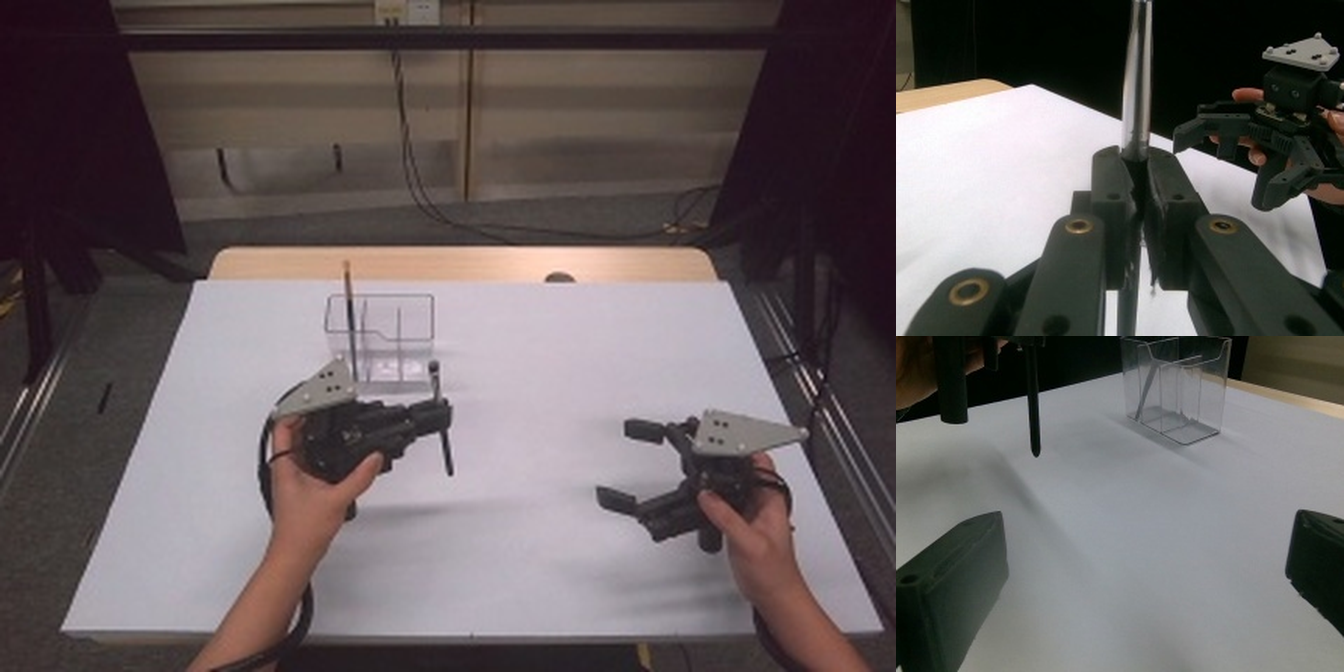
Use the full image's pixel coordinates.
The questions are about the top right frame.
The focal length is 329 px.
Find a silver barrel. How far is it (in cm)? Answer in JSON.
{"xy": [1137, 87], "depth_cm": 8.8}
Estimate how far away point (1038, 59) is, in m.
1.325
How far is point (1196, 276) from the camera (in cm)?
7.4
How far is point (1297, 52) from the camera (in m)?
0.275
